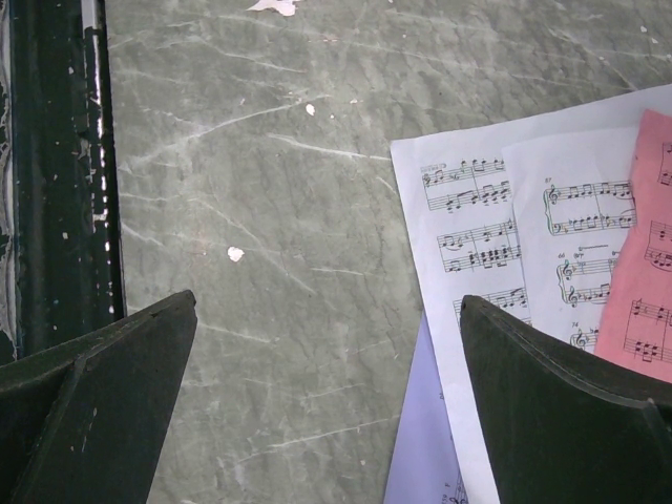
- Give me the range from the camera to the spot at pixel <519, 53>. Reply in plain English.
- The spot at pixel <519, 53> has a depth from the camera of 0.298 metres.
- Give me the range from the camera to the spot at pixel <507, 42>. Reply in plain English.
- The spot at pixel <507, 42> has a depth from the camera of 0.300 metres.
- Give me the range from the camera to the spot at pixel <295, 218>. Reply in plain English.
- The spot at pixel <295, 218> has a depth from the camera of 0.288 metres.
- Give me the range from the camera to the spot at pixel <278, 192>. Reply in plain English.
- The spot at pixel <278, 192> has a depth from the camera of 0.291 metres.
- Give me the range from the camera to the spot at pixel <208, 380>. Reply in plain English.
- The spot at pixel <208, 380> has a depth from the camera of 0.273 metres.
